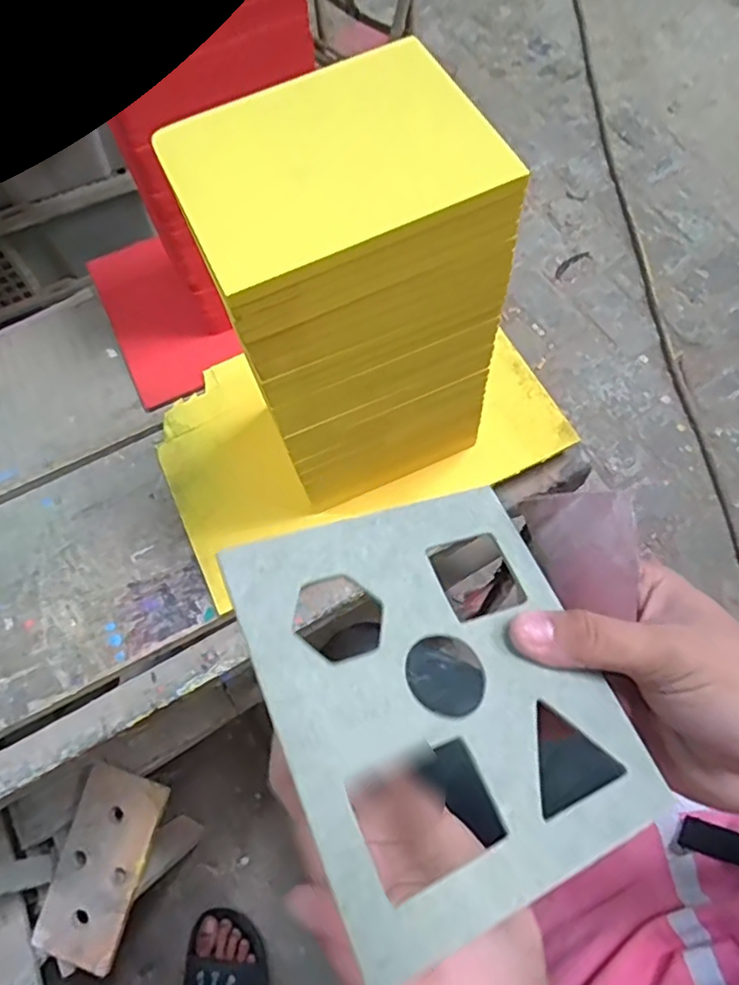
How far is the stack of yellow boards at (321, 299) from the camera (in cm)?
37.9
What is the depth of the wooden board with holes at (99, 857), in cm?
66.7
